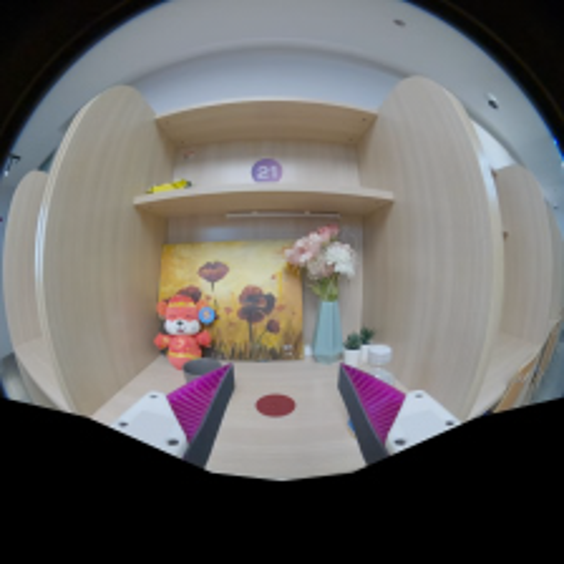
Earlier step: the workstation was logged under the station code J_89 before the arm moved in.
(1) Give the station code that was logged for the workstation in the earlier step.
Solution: The workstation was logged under the station code J_89.
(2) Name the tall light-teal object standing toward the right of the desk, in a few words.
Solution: A flower vase
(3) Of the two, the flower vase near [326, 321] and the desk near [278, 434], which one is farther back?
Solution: The flower vase.
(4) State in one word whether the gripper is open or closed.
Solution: Open
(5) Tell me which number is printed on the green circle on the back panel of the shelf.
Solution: The circle is purple, not green, and the number on it is 21.
